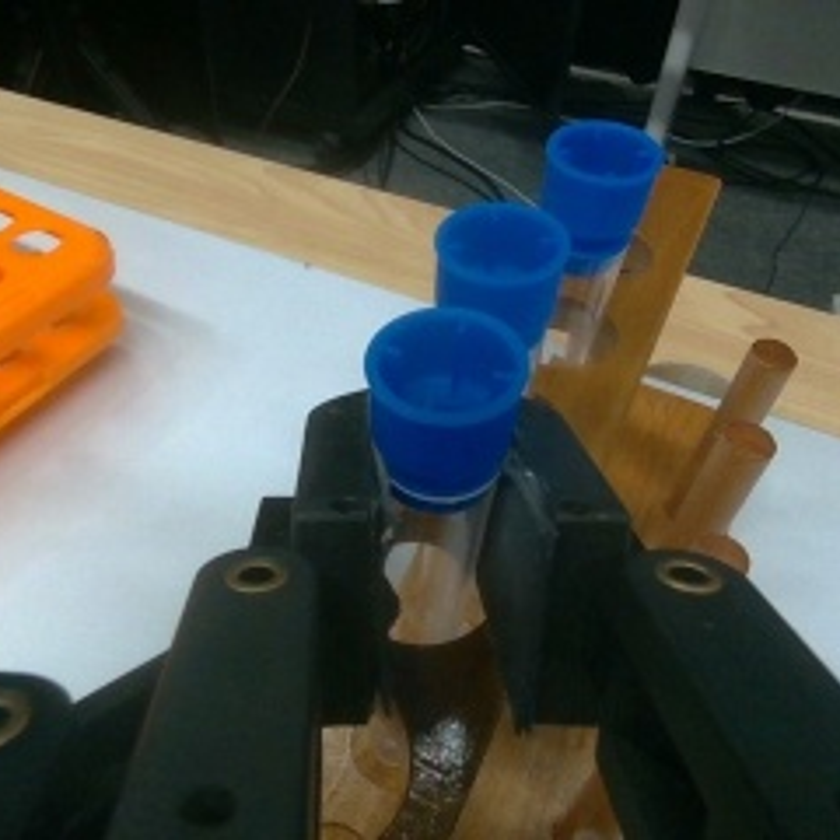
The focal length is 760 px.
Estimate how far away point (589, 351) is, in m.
0.138
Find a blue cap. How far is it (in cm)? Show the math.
Location: (498, 239)
Opposite edges: (434, 238), (558, 288)
Size in the image = √((558 - 434)² + (288 - 238)²) = 134 px
True size ≈ 1.3 cm
Distance from the camera = focal length × true size / size in the image = 760 × 1.3 / 134 = 7.4 cm
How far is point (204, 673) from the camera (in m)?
0.058
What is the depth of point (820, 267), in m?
1.377
